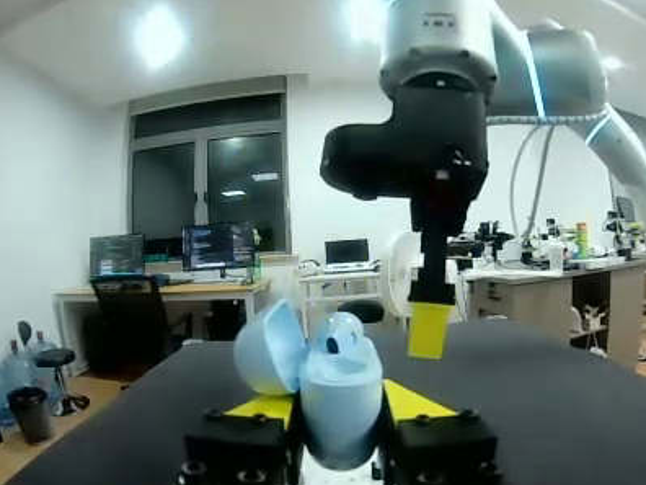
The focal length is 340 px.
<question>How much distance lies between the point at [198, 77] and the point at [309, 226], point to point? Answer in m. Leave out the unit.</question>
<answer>1.66</answer>
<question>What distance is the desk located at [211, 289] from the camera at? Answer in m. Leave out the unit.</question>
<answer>1.93</answer>
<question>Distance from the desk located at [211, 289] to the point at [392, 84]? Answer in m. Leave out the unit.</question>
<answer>1.88</answer>
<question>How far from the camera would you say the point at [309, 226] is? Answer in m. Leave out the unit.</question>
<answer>2.78</answer>
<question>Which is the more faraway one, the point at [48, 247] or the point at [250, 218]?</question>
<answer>point at [250, 218]</answer>
